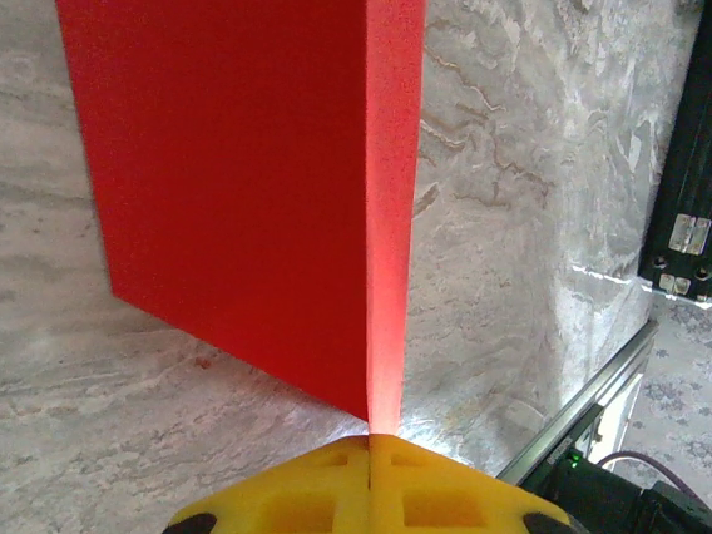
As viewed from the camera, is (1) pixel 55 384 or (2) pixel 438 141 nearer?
(1) pixel 55 384

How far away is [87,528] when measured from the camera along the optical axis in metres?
0.109

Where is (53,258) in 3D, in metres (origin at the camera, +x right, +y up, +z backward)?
(-0.055, 0.001, -0.089)

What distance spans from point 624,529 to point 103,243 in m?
0.412

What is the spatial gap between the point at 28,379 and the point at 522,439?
12.41 inches

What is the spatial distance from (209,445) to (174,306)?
2.23 inches

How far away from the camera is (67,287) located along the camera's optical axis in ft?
0.301

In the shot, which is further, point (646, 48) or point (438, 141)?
point (646, 48)

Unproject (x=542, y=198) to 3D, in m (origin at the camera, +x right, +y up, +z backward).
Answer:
(0.091, 0.033, -0.239)

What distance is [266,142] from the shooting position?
0.068 metres

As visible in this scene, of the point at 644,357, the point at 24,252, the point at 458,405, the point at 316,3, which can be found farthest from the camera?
the point at 644,357

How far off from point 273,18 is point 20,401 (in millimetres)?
83

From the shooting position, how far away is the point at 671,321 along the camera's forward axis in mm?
603

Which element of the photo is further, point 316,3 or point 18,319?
point 18,319

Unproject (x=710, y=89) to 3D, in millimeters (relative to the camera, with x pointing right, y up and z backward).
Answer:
(257, 129, -354)

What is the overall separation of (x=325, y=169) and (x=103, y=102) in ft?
0.138

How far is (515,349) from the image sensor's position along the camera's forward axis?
27.3 cm

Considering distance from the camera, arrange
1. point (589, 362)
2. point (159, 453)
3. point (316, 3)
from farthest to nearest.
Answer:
point (589, 362) > point (159, 453) > point (316, 3)

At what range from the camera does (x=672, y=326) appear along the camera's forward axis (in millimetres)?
603

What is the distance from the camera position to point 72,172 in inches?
3.42

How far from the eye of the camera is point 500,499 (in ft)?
0.216

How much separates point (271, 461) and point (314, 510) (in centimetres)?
8.4

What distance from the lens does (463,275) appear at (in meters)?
0.203
